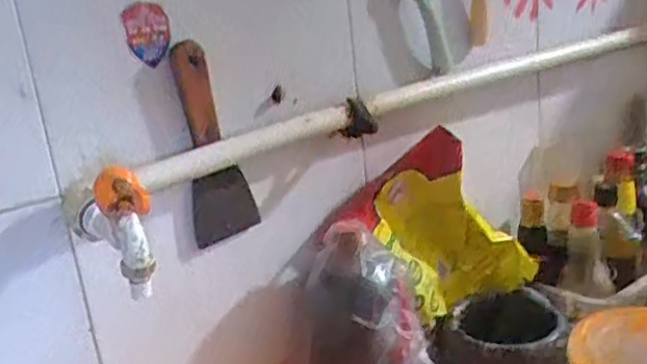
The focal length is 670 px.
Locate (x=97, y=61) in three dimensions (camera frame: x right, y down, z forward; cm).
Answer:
(-18.8, -10.0, 55.7)

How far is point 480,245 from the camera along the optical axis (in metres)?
0.784

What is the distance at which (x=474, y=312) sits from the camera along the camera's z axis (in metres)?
0.777

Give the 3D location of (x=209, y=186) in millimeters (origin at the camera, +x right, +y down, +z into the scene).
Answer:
(-108, 4, 632)

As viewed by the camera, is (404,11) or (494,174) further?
(494,174)

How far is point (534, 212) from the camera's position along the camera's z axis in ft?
2.705

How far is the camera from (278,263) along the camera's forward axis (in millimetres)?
666

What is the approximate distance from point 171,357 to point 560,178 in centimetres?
69.8

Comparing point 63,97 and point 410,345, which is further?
point 410,345

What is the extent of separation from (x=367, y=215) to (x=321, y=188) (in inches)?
2.22

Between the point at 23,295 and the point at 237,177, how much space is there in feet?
0.700

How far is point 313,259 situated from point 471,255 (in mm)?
209

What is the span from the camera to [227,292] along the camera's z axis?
651 mm

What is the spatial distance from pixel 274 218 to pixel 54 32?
27.0 centimetres

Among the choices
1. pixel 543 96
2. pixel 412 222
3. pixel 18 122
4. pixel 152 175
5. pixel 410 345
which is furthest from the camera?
pixel 543 96

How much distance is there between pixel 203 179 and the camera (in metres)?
0.627

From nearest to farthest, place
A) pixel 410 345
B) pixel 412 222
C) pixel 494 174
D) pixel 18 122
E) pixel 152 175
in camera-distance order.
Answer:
pixel 18 122 → pixel 152 175 → pixel 410 345 → pixel 412 222 → pixel 494 174

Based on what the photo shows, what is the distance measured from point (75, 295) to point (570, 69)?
25.18 inches

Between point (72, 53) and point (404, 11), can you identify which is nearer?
point (72, 53)

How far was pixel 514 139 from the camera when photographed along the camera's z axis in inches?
35.36

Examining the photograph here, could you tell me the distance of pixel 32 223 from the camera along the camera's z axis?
0.546 meters

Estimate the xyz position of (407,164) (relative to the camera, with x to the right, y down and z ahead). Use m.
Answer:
(0.089, -0.018, 0.709)

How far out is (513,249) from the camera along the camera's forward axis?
2.580 feet
